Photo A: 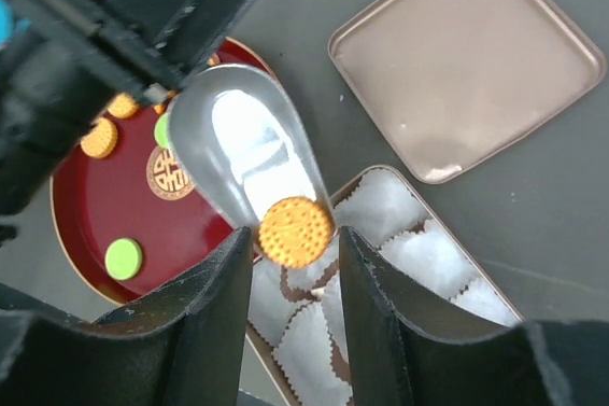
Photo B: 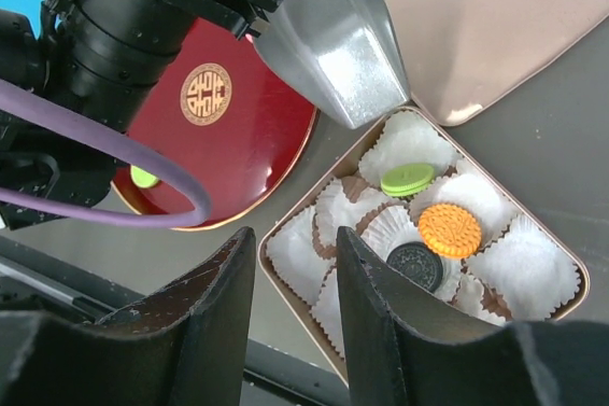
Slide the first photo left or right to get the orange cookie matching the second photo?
Right.
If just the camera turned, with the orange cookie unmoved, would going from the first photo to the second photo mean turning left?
Yes.
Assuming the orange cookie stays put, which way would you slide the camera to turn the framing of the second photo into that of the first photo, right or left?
Right.
